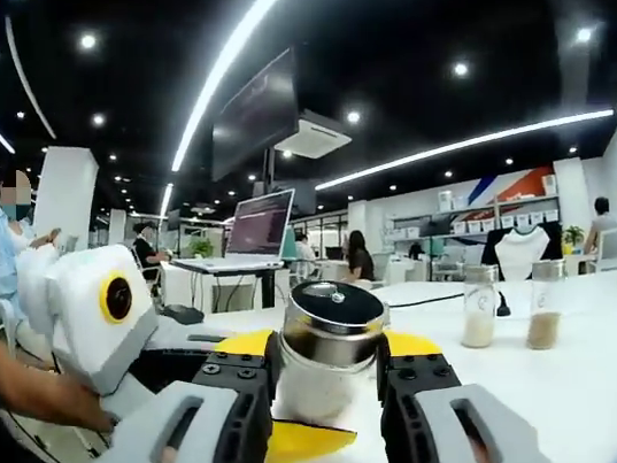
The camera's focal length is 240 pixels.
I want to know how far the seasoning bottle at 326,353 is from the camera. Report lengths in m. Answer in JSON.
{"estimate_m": 0.089}
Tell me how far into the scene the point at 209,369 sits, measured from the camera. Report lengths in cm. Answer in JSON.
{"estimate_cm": 6.7}
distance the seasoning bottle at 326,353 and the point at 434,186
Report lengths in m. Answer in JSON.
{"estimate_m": 5.867}
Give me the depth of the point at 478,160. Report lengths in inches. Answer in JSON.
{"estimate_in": 156.2}
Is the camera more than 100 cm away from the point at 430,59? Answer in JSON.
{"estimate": true}
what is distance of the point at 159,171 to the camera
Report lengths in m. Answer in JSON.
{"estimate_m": 4.569}
